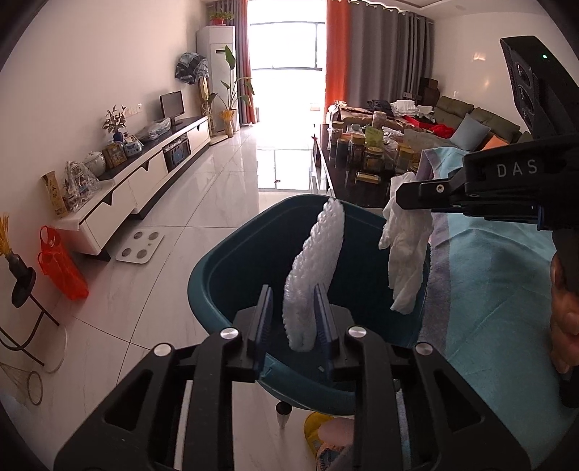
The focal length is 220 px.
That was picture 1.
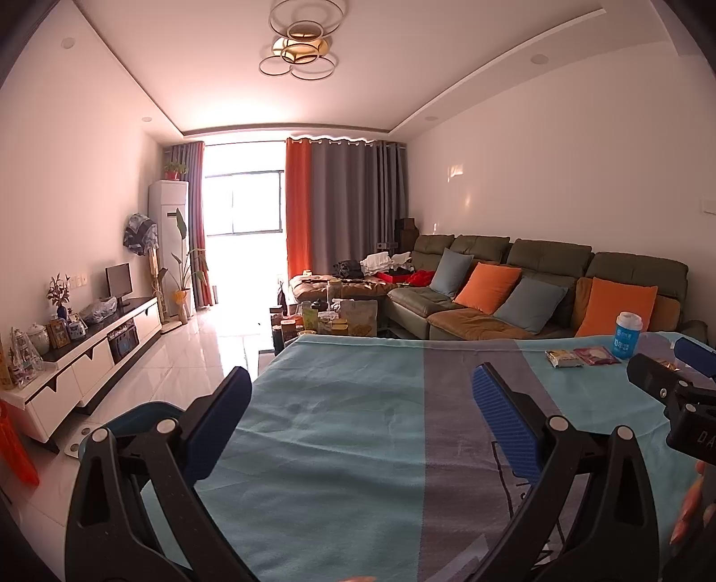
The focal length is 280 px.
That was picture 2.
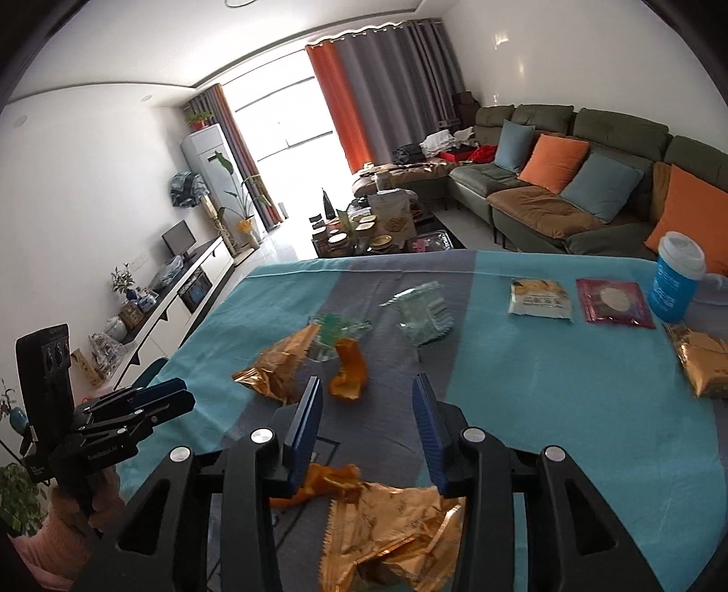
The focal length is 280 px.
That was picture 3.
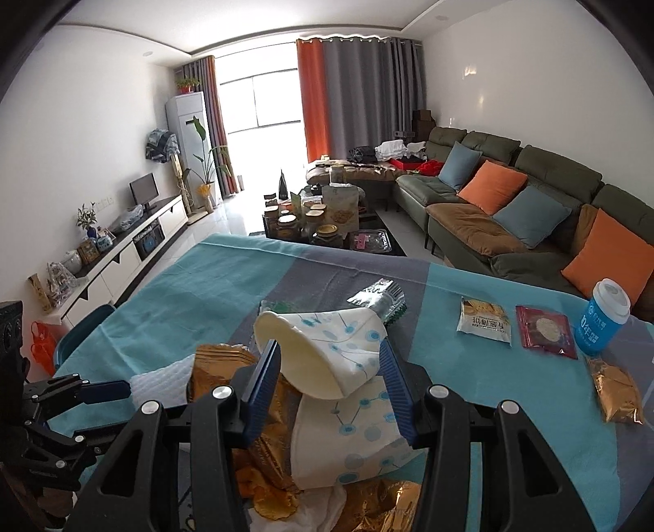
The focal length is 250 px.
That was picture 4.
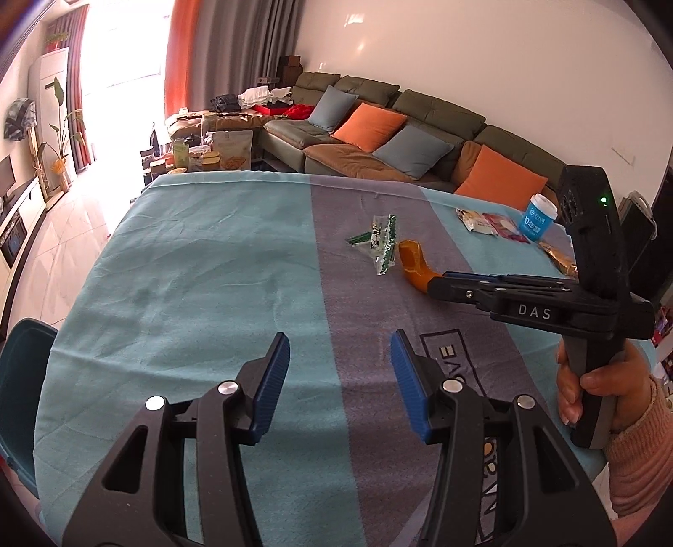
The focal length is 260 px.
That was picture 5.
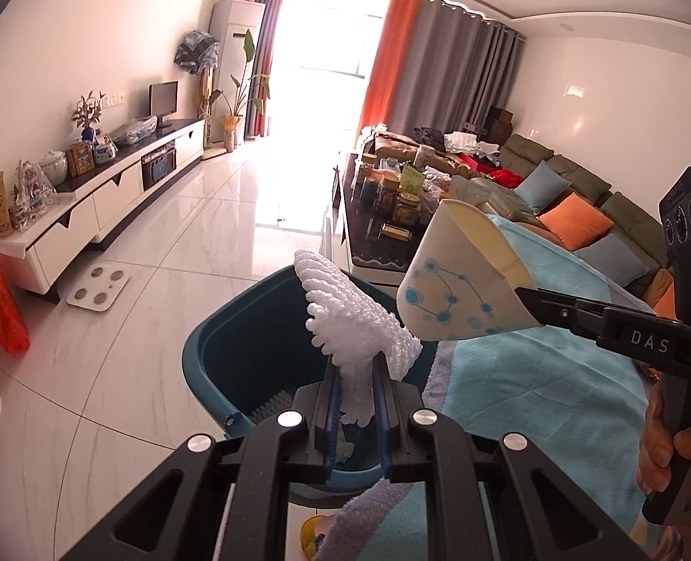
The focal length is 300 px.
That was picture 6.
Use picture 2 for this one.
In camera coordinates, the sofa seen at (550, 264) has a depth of 1.5 metres.
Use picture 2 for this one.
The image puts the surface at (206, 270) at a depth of 3.3 metres.
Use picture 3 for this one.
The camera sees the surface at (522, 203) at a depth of 1.2 metres.
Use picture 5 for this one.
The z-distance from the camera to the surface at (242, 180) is 0.3 metres.
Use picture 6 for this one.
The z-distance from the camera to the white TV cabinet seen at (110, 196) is 1.1 metres.
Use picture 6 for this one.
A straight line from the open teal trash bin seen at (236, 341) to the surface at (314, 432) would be 0.2 metres long.
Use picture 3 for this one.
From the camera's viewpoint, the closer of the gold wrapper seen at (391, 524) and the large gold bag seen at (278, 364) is the gold wrapper.
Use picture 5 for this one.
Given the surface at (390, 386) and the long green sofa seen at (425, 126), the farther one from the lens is the long green sofa seen at (425, 126).
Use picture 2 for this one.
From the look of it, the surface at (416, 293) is 2.3 metres from the camera.
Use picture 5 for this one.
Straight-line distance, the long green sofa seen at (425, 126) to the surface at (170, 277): 1.8 metres.
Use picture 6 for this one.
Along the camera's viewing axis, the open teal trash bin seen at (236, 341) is 0.3 metres out.
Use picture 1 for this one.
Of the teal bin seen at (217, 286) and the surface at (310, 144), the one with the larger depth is the surface at (310, 144).
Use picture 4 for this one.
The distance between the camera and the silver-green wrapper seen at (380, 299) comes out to 0.2 metres.
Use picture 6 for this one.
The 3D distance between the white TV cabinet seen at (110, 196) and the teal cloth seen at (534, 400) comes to 1.8 metres.
